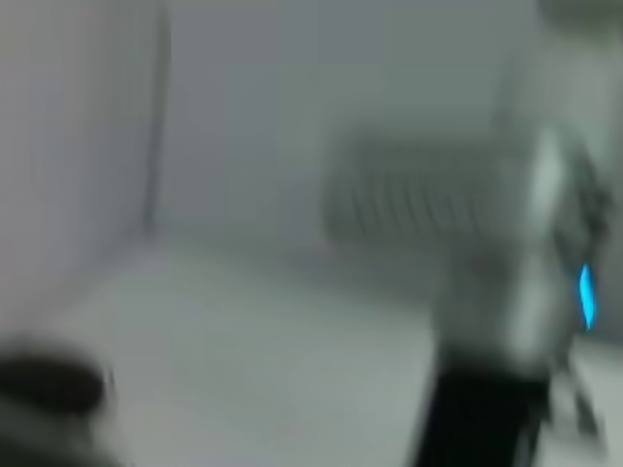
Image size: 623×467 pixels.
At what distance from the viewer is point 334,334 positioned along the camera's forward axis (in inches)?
31.93

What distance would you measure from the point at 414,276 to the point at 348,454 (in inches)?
9.92

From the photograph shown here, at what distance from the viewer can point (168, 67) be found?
86.0cm

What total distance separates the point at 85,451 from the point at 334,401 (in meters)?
0.385

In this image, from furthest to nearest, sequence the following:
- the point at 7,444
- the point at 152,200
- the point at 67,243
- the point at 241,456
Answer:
1. the point at 152,200
2. the point at 67,243
3. the point at 241,456
4. the point at 7,444

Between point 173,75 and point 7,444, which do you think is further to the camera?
point 173,75

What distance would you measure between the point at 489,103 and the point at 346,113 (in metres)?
0.118

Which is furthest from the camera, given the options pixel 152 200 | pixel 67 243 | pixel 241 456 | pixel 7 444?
pixel 152 200

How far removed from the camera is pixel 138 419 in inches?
26.70

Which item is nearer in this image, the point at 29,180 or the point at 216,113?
the point at 29,180

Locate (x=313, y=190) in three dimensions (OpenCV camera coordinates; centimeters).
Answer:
(0.1, -3.7, 87.8)

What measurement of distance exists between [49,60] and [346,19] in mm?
240

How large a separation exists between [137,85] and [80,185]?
10.1cm

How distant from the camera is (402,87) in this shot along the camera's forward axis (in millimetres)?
821

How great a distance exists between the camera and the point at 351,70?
825 mm

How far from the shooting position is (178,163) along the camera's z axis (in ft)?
2.944

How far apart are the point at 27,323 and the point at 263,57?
281 millimetres

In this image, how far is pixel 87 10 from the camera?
72.2 cm

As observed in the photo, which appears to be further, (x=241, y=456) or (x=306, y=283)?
(x=306, y=283)

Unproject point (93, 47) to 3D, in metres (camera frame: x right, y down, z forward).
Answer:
(-0.155, -0.133, 0.743)

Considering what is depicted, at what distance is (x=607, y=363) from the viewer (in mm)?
827

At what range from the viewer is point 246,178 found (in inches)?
34.94

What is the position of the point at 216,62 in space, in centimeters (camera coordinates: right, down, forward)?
(-7.8, -14.2, 84.9)
